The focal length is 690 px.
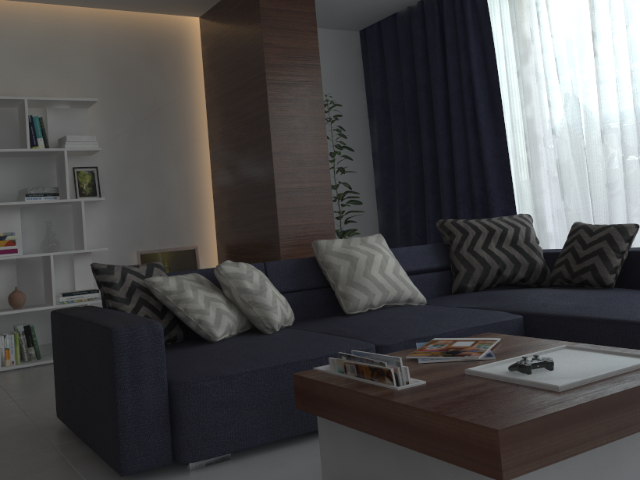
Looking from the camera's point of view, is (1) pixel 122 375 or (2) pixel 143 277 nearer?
(1) pixel 122 375

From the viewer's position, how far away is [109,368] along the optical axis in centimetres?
226

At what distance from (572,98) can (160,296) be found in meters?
3.14

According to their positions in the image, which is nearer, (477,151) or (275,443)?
(275,443)

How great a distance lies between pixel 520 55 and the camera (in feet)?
16.0

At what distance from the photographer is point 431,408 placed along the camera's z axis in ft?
5.16

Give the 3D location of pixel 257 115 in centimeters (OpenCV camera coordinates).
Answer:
(-44, -87, 476)

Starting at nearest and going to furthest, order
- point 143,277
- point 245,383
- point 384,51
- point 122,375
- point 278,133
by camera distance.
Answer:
point 122,375, point 245,383, point 143,277, point 278,133, point 384,51

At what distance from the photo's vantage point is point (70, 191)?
5036 mm

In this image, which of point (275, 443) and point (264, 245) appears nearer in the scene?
point (275, 443)

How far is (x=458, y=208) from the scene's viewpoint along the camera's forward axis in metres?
5.42

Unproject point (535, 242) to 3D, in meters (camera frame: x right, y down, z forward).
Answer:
(1.24, 0.01, 4.05)

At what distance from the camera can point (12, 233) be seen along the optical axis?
4.59m

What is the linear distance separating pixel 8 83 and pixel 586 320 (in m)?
4.10

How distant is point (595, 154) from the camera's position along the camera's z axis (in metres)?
4.50

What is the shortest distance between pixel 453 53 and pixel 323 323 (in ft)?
9.75

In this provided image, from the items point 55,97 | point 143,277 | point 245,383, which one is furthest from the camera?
point 55,97

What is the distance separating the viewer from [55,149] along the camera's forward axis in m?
4.69

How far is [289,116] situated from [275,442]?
2.66 meters

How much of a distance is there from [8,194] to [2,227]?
0.24 m

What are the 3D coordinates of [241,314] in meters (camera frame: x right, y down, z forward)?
(-0.35, 0.33, 3.08)

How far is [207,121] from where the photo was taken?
550 centimetres

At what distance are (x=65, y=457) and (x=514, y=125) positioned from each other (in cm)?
376
